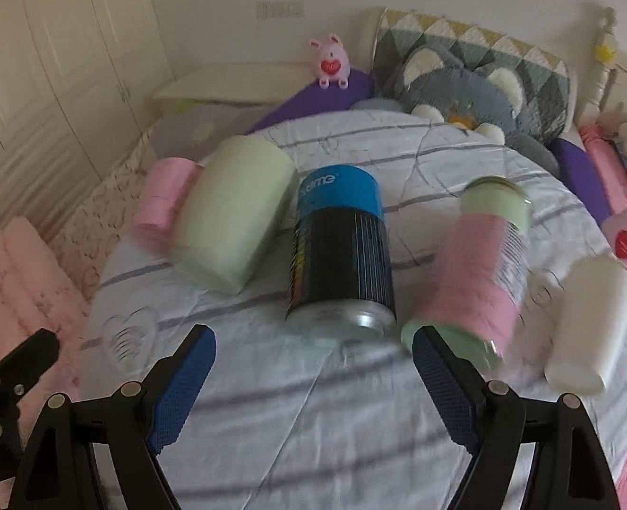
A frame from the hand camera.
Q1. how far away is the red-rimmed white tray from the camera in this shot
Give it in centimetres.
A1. red-rimmed white tray not found

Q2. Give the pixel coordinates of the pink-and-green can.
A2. <484, 273>

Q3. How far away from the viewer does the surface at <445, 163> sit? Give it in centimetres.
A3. about 28.9 cm

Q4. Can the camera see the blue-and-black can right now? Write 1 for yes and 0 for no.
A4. 1

